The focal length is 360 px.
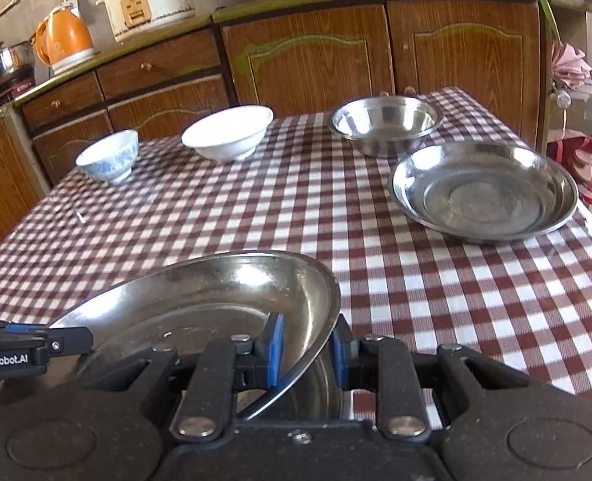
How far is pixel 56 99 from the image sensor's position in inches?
34.07

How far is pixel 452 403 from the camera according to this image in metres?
0.07

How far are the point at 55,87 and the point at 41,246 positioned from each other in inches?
26.56

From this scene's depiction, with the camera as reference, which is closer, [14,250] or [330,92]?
[14,250]

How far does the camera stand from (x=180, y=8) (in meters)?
0.85

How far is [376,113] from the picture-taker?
53.4 centimetres

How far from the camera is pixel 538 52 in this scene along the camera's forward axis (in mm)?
611

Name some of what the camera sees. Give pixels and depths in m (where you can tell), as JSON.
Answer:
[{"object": "steel bowl", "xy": [387, 122], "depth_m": 0.531}, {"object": "white bowl", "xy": [228, 133]}, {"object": "blue-patterned bowl", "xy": [109, 154]}]

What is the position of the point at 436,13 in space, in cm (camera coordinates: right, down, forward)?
(30.2, -49.1, 62.0)

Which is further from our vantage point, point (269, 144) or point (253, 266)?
point (269, 144)

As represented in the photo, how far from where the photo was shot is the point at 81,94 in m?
0.85

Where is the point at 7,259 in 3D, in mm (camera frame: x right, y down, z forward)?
(-491, 33, 464)

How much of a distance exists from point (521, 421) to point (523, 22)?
0.88 m

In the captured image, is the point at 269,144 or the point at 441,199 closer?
the point at 441,199

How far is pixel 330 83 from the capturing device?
764 millimetres

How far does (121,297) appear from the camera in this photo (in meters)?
0.22

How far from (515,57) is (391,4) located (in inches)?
12.37

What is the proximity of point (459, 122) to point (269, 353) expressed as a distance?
553mm
